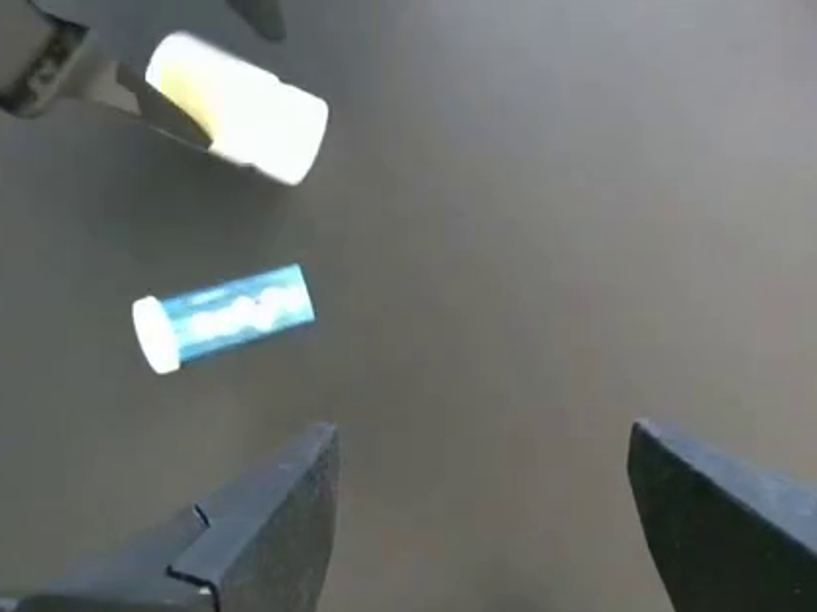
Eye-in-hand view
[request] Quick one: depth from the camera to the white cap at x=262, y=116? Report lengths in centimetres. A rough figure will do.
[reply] 23cm.
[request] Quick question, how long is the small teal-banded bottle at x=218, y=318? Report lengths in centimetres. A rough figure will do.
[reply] 6cm.
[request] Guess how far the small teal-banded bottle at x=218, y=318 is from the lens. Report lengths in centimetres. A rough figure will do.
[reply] 24cm.
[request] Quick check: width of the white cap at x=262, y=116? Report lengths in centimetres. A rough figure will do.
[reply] 3cm.
